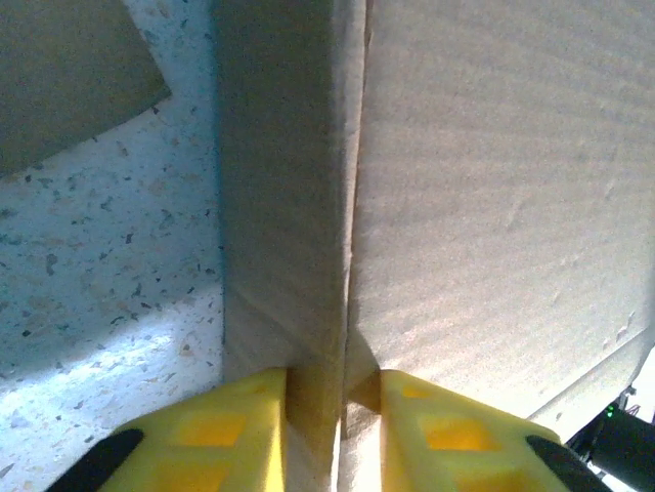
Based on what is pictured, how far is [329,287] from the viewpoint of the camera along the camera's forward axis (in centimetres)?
8.3

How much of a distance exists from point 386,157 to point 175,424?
0.212 ft

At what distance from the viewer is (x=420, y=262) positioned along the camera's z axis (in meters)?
0.101

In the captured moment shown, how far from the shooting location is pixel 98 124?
0.087m

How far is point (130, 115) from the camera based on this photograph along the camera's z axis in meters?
0.091

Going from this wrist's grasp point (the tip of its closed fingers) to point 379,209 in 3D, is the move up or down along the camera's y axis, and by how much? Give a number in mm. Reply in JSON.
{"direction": "up", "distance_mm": 42}

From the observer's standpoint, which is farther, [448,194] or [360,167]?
[448,194]

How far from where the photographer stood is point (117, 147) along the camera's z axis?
0.092 m

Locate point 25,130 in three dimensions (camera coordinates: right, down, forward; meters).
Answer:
(-0.061, -0.023, 0.080)

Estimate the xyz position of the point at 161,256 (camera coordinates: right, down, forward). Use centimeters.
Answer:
(-4.4, 0.3, 10.4)

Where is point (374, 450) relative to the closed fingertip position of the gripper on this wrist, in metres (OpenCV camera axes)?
(0.010, 0.017, 0.007)

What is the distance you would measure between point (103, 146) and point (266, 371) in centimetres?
6.3

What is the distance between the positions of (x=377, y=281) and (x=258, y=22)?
0.062m

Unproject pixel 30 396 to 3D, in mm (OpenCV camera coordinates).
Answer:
(-71, 36, 94)

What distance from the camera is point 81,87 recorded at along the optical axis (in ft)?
0.276

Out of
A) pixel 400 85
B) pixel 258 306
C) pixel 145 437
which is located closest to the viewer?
pixel 145 437

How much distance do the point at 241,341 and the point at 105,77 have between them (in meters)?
0.074

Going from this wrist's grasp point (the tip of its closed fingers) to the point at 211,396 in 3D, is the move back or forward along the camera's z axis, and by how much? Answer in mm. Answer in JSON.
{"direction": "back", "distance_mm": 17}

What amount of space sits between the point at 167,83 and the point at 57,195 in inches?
1.40

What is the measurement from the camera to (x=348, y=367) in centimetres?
8.8

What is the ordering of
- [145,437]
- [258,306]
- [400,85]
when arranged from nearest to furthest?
[145,437] → [400,85] → [258,306]

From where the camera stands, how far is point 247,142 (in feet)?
0.315

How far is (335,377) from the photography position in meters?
0.087

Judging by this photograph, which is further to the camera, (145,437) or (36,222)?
(36,222)

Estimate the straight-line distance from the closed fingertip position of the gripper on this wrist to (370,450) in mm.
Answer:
20

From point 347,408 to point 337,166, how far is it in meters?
0.053
